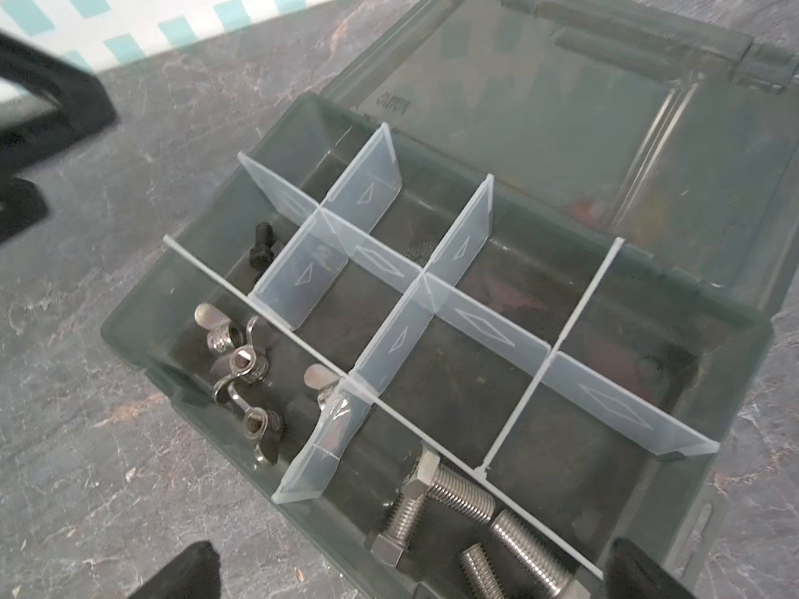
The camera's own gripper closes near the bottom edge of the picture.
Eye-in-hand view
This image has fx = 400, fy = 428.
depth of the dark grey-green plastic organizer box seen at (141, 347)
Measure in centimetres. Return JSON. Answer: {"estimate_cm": 25.1}
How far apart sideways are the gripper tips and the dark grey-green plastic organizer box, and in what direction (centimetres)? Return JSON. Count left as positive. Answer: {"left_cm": 16.8}
